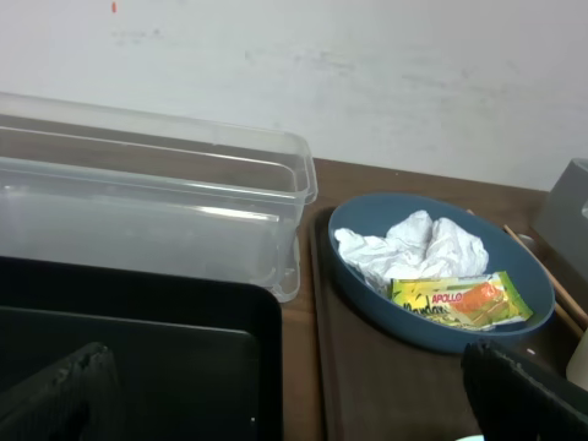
The camera sees pixel x=199, y=61 at a depth of 550 mm.
The camera is separated from pixel x=110, y=331 by 286 mm.
Given pixel x=77, y=277 and pixel x=43, y=113, the farther one from the lens is pixel x=43, y=113.
Pixel x=337, y=177 sits 582 mm from the camera.
Pixel x=26, y=347 lies at roughly 263 mm from the camera.
The range from the camera to pixel x=298, y=189 is 350 mm.
Straight-line distance, pixel x=298, y=189 to pixel x=26, y=347: 233 mm.
